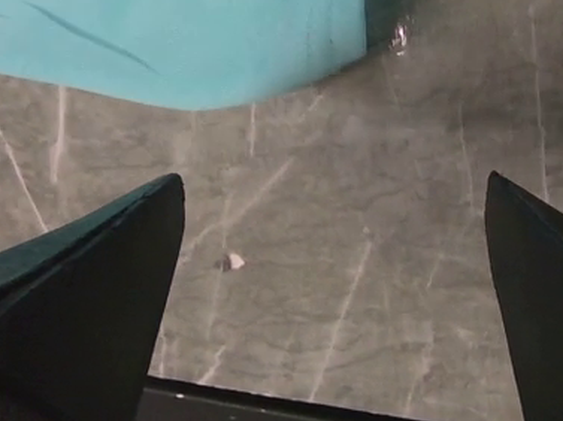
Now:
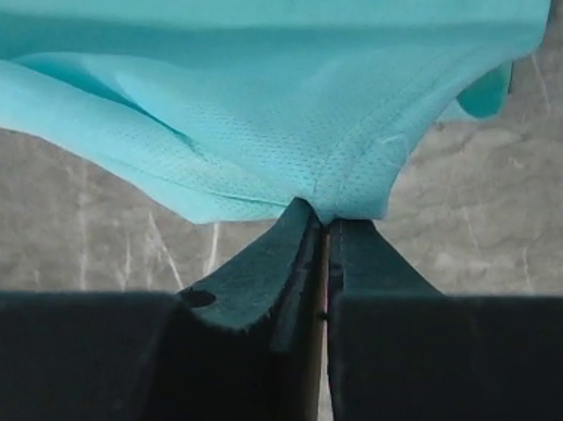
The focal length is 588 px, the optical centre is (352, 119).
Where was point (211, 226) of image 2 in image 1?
[54, 93]
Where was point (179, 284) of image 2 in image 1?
[21, 182]
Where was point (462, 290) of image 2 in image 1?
[378, 171]
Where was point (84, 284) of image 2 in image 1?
out of view
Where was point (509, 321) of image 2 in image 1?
on the gripper
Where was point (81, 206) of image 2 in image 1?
out of view
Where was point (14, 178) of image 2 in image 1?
out of view
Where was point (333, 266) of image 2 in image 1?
on the gripper
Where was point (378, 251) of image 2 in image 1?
on the gripper
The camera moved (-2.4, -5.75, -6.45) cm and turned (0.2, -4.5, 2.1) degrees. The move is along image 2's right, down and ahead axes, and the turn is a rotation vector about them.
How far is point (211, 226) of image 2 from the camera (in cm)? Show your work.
Same point in image 1: (54, 93)
Lens distortion: small
With the camera's turn undone = (54, 93) rotated by (-0.2, 4.5, -2.1) degrees = (109, 106)
Parallax in y = 106 − 226 = -120 px
Pixels from centre = 106 − 119 = -13 px
Depth = (focal length × move down − pixels from centre × move ahead) / parallax = (588 × (-5.75) − (-13) × (-6.45)) / (-120) = (-3381 − 83.85) / (-120) = -3464.85 / (-120) = 28.9 cm
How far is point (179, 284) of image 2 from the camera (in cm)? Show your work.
Same point in image 1: (21, 182)
Lens distortion: small
With the camera's turn undone = (21, 182) rotated by (-0.2, 4.5, -2.1) degrees = (82, 192)
Parallax in x = 82 − 179 = -97 px
Pixels from centre = 82 − 352 = -270 px
Depth = (focal length × move right − pixels from centre × move ahead) / parallax = (588 × (-2.4) − (-270) × (-6.45)) / (-97) = (-1411.2 − 1741.5) / (-97) = -3152.7 / (-97) = 32.5 cm
